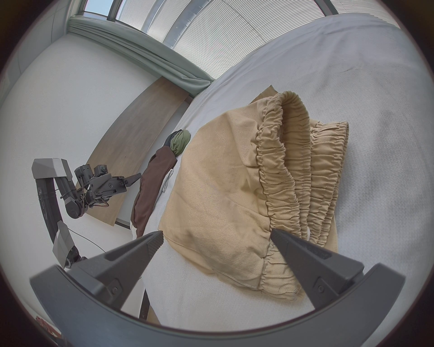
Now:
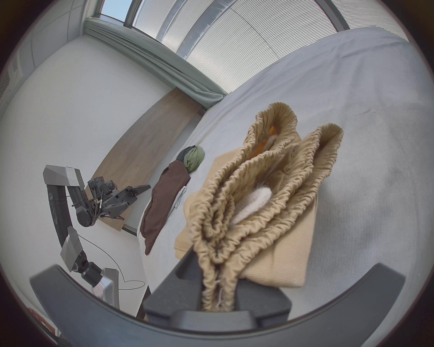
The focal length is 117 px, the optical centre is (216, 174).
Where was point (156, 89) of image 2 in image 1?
[142, 79]
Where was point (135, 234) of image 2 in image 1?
[128, 228]
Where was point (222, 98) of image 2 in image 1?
[209, 84]
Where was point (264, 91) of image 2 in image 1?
[249, 70]
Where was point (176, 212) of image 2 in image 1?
[163, 196]
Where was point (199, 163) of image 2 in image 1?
[185, 145]
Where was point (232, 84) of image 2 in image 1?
[219, 70]
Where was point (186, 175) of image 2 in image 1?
[172, 158]
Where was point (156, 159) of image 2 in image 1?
[144, 149]
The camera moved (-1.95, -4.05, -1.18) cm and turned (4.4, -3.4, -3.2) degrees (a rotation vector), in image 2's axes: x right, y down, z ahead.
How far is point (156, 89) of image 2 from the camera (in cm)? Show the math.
Match in image 1: (142, 79)
Lens distortion: too large to triangulate
Depth by eye ≈ 103.6 cm
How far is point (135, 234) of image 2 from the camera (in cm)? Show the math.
Match in image 1: (128, 228)
Lens distortion: too large to triangulate
Depth by eye ≈ 72.6 cm
